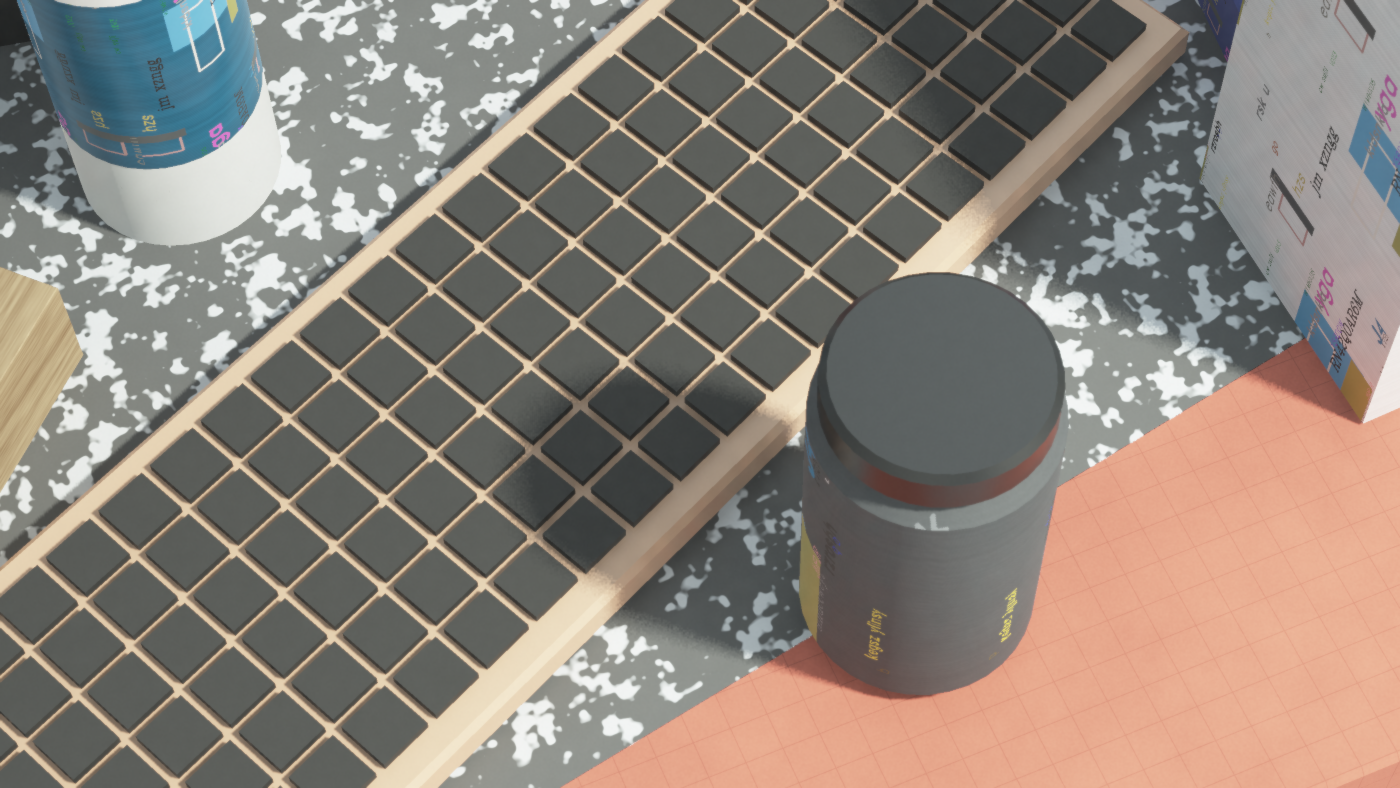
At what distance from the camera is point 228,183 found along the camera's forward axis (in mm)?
850

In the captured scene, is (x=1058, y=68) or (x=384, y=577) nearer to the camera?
(x=384, y=577)

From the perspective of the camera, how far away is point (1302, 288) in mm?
834

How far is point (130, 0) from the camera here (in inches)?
30.14

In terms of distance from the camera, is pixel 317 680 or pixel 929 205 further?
pixel 929 205

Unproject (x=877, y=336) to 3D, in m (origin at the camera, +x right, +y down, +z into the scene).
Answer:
(0.042, -0.014, 0.706)

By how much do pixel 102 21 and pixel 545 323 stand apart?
150mm

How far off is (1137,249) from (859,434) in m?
0.199

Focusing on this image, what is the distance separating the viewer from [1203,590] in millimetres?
807

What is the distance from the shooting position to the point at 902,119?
86.8 centimetres

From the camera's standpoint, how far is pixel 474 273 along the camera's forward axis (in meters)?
0.840

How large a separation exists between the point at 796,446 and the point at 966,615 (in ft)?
0.335

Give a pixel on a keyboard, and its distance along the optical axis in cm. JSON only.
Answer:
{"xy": [532, 388], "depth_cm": 82.1}

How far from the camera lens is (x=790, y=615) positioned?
31.67 inches

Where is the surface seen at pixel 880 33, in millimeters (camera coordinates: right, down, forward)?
(54, -108, 884)

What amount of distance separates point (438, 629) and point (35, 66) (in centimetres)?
23.7

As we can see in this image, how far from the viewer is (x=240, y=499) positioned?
805 mm

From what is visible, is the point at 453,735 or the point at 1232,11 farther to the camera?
the point at 1232,11
